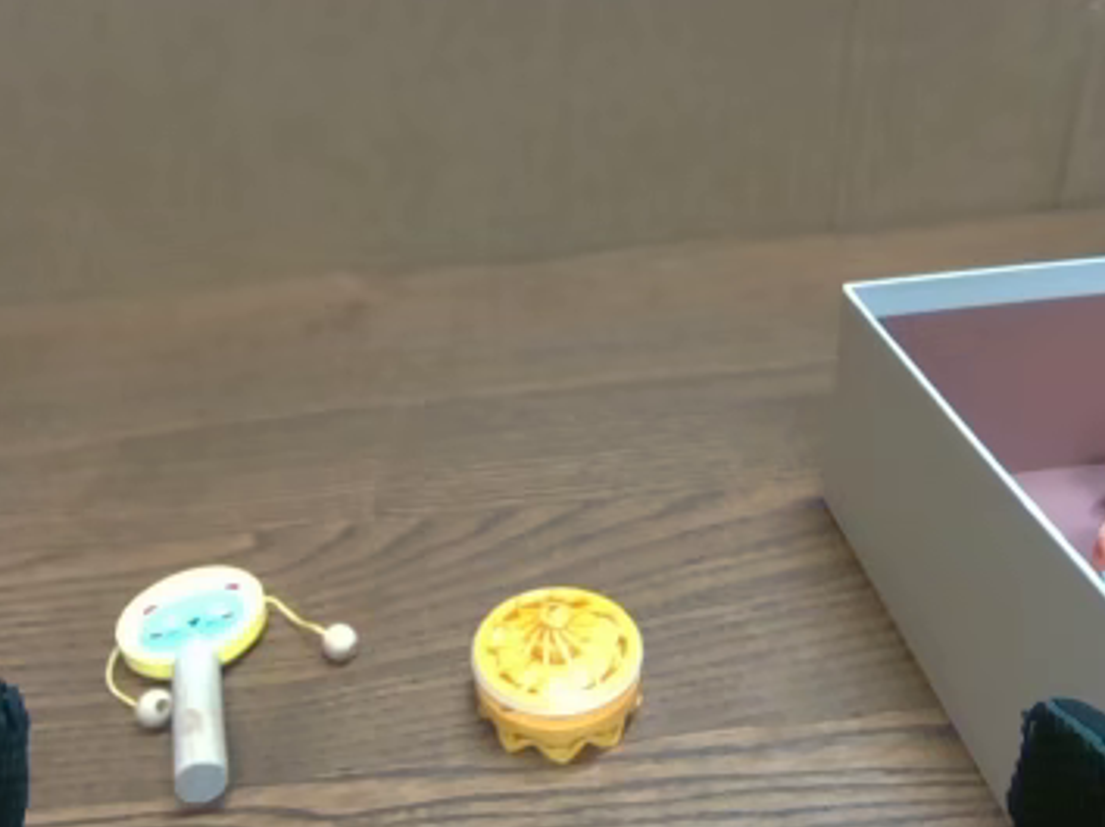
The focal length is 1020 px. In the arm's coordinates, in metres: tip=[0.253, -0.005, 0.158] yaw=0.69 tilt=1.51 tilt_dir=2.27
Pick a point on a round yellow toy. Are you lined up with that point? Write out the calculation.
Round yellow toy: at (557, 653)
Spot straight below the gripper: below the picture
Gap right in the picture ≈ 0.001 m
Gap up in the picture ≈ 0.157 m
Picture right, in the arm's axes = (cos(yaw), sin(yaw)) = (cos(0.69), sin(0.69)) = (0.771, 0.637)
Picture up, in the arm's axes = (-sin(yaw), cos(yaw)) = (-0.637, 0.771)
Move = gap right × picture right + gap up × picture up = 0.001 × (0.771, 0.637) + 0.157 × (-0.637, 0.771) = (-0.099, 0.122) m
Goal = tip + move = (0.253, -0.005) + (-0.099, 0.122) = (0.154, 0.117) m
Length of the move = √((-0.099)² + 0.122²) = 0.157 m
Lined up (within 0.02 m)? 0.157 ≥ 0.02, so no
